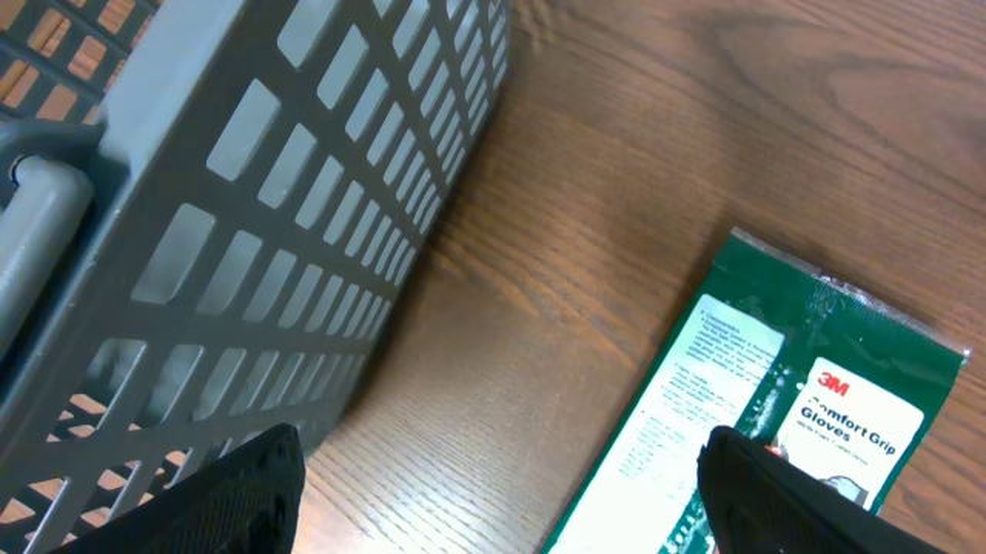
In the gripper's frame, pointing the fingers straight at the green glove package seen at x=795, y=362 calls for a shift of 17 cm to the right and 9 cm down.
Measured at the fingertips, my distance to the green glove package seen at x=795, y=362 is 25 cm.
